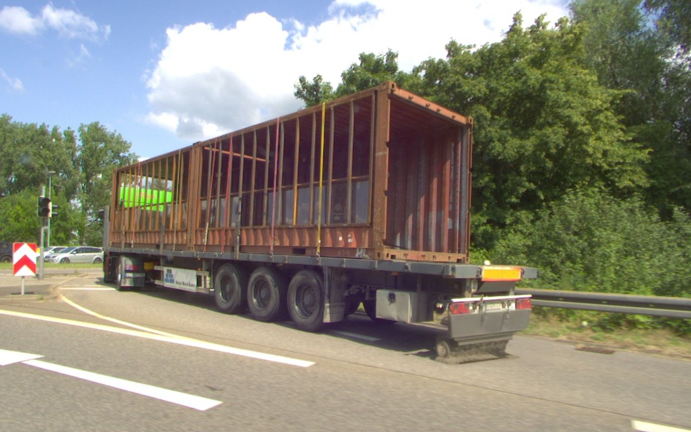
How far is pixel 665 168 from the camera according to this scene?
2142 cm

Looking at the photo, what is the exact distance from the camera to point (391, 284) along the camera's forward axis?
739 cm

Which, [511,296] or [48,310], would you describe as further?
[48,310]

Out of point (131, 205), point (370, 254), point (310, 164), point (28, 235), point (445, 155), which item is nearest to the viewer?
point (370, 254)

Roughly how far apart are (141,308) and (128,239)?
4.93 metres

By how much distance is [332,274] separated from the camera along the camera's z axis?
25.6 ft

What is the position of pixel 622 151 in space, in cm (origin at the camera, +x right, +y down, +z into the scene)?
(1195, -269, 2102)

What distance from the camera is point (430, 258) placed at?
24.2ft

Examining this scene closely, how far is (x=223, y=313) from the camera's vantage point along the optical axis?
973 centimetres

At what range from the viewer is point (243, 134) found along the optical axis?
9.81m

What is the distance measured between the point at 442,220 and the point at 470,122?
1803mm

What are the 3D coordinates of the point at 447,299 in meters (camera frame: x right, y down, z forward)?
(1.44, 1.13, 6.63)

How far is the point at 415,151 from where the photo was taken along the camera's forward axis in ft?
31.4

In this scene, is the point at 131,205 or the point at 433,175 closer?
the point at 433,175

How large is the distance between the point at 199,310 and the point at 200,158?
350 cm

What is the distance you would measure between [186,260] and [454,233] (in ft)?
23.8

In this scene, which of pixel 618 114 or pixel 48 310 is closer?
pixel 48 310

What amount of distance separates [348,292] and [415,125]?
3.61 m

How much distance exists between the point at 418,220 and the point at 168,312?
5.45 m

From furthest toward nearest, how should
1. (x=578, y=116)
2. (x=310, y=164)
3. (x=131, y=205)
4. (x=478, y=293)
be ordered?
(x=578, y=116), (x=131, y=205), (x=310, y=164), (x=478, y=293)

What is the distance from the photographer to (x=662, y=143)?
22095 millimetres

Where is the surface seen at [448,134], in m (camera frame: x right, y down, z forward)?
(1.97, -1.50, 9.08)

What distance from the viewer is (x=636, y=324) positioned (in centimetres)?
868
